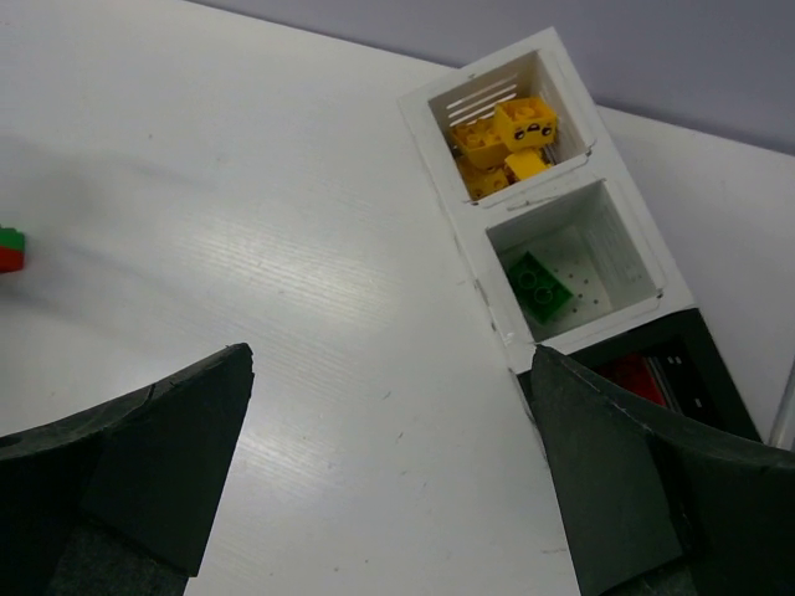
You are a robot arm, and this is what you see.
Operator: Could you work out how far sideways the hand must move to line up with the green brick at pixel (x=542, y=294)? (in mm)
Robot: 106 millimeters right
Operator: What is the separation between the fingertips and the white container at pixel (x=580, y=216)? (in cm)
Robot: 25.6 centimeters
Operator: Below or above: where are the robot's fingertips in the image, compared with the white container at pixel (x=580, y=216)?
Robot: below
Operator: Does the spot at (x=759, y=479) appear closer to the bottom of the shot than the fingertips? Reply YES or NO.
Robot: YES
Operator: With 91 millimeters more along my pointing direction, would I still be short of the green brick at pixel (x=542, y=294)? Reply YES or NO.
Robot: YES
